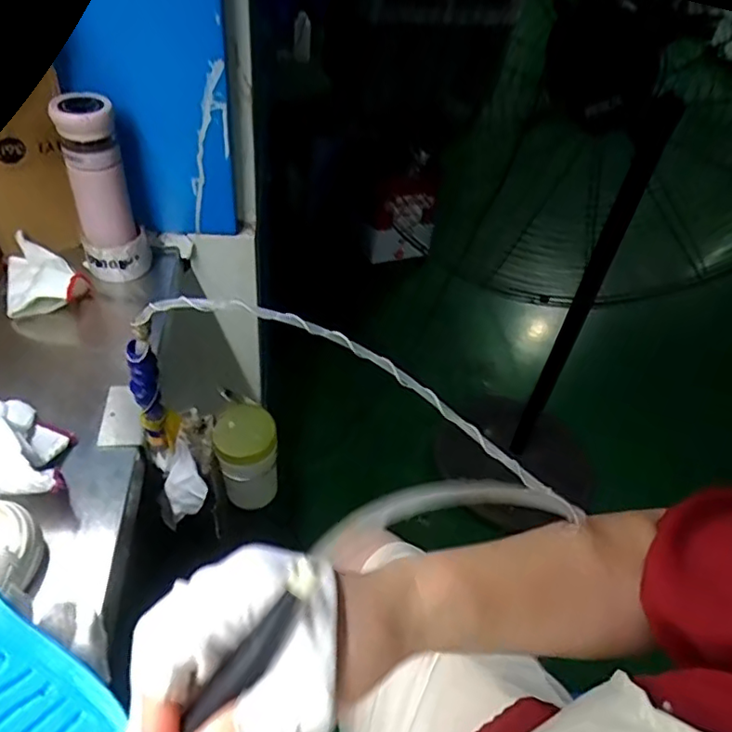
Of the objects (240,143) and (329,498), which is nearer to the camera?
(240,143)

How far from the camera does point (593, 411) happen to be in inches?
60.39

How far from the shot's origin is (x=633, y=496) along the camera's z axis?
1.567 meters

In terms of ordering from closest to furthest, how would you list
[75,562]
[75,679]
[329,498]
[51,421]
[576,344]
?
1. [75,679]
2. [75,562]
3. [51,421]
4. [576,344]
5. [329,498]

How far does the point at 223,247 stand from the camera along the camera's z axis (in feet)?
3.057

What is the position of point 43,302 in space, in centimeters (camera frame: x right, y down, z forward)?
(-41.2, -8.1, 74.9)

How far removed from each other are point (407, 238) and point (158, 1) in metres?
1.537

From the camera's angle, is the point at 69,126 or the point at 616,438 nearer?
the point at 69,126

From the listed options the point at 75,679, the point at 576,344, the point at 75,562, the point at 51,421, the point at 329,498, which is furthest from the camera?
the point at 329,498

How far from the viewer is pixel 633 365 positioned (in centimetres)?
133.4

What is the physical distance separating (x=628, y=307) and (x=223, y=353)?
2.539 ft

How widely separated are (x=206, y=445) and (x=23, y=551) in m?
0.233

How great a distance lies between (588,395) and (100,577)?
48.69 inches

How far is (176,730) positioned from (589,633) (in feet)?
0.710

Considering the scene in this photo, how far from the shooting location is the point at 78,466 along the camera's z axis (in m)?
0.612

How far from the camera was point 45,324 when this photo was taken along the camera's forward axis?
78.2cm

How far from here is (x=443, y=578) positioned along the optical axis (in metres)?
0.279

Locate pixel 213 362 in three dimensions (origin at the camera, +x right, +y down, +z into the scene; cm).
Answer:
(-28.3, -0.6, 108.6)

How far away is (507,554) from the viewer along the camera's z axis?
314 millimetres

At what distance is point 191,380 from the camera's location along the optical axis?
107.9 centimetres

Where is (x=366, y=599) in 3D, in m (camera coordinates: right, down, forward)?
(0.000, 0.102, 0.256)

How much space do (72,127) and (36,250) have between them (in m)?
0.207

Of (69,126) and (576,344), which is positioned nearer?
(69,126)
